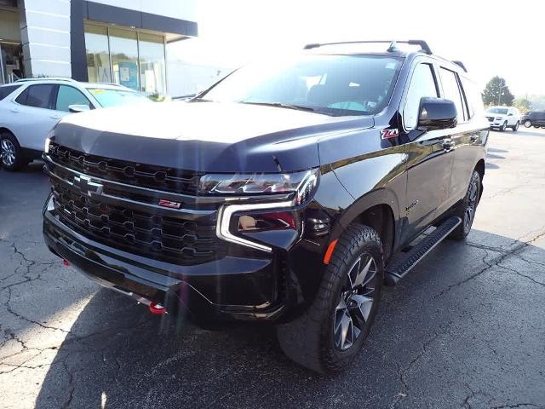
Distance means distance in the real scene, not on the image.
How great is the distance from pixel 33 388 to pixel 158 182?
1362mm

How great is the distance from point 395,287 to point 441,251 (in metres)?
1.26

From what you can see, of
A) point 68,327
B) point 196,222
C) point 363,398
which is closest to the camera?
point 196,222

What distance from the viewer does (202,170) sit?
2.00m

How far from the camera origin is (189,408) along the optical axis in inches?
90.9

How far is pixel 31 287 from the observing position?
3.60 m

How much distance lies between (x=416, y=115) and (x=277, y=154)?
1.66 m

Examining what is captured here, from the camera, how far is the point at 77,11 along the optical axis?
14.8m

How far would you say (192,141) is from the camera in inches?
81.3

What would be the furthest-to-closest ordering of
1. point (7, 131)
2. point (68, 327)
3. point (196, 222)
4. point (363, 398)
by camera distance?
point (7, 131) → point (68, 327) → point (363, 398) → point (196, 222)

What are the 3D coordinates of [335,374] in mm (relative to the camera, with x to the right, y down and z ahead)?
(369, 987, 2615)

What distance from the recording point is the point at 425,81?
3.67 meters

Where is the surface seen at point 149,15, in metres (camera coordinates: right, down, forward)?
(-4.55, -6.97, 16.62)

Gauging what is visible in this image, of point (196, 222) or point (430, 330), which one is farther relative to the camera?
point (430, 330)

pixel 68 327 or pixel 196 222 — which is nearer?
pixel 196 222

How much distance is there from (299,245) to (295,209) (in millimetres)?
172

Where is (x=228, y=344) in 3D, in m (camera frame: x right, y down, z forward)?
(-0.28, 0.91, 2.92)

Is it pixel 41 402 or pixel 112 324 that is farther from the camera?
pixel 112 324

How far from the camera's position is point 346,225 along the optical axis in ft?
7.70

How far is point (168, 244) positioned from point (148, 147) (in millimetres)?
465

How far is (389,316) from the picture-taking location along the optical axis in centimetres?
339

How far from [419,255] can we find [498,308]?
78cm

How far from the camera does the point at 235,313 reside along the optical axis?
2.09 m
